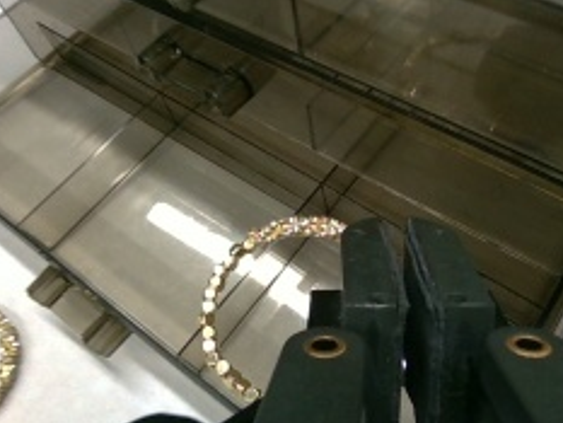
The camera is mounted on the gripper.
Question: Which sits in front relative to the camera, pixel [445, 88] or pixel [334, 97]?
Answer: Pixel [445, 88] is closer.

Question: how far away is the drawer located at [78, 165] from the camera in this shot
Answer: About 20.6 cm from the camera.

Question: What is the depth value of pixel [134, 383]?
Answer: Depth: 15.7 cm.

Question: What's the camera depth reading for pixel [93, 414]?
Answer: 15.5 cm, roughly.

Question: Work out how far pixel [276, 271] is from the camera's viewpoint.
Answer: 16.8 cm or so.

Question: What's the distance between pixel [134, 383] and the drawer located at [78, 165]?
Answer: approx 8.9 cm

